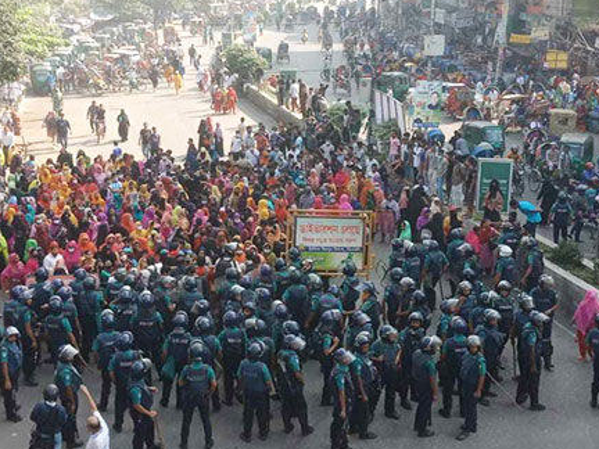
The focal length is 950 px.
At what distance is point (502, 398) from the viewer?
12.2 meters

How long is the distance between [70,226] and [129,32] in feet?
175

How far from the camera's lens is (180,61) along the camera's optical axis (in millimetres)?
49747

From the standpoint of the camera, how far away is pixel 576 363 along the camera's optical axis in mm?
13300

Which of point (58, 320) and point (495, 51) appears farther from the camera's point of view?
point (495, 51)

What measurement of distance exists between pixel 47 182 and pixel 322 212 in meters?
7.30

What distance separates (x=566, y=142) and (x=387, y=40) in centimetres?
3189

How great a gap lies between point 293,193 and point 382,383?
8343 millimetres

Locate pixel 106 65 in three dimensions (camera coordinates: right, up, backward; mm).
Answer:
(-9421, 7730, -45922)

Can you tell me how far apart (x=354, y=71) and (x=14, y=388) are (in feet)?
115

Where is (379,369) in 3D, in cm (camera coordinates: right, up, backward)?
(95, -172, -1123)

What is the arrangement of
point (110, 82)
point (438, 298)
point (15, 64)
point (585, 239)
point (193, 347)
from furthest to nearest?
point (110, 82) → point (15, 64) → point (585, 239) → point (438, 298) → point (193, 347)

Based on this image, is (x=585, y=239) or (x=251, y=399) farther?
(x=585, y=239)

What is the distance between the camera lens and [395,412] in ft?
38.9

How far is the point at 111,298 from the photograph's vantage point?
43.1 feet

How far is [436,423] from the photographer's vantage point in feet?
38.0

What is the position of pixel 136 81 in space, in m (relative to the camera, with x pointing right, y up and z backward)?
(-7.74, 6.82, -44.82)

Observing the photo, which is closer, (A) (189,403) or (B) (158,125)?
(A) (189,403)

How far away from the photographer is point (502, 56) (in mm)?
35896

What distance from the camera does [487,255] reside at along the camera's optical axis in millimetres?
16231

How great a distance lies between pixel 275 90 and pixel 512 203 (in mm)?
20469

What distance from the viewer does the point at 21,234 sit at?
1693 cm

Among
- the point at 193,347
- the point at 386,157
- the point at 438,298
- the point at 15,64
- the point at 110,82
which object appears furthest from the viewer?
the point at 110,82
